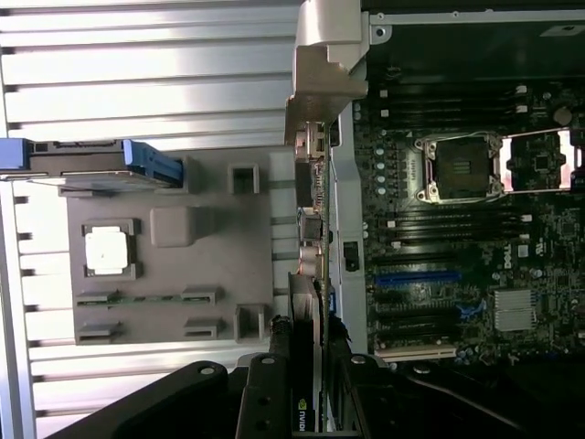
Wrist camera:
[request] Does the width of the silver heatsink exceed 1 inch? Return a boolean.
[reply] true
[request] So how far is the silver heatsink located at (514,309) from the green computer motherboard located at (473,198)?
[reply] They're about 5.2 inches apart.
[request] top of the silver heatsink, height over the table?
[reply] It reaches 0.8 inches.
